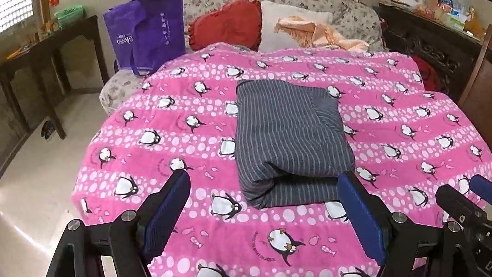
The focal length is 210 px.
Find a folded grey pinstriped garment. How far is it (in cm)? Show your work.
Location: (288, 140)
Edges: (235, 146), (345, 136)
Size in the image = √((345 − 235)² + (146 − 136)²) = 110 px
True size ≈ 19.2 cm
Distance = focal length × true size / size in the image = 210 × 19.2 / 110 = 36.7 cm
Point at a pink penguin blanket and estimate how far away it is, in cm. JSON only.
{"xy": [405, 135], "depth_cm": 48.3}
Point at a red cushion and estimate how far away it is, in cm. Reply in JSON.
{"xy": [229, 24], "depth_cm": 103.8}
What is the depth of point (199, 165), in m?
0.399
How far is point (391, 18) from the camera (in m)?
1.194
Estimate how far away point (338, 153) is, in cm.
32.1
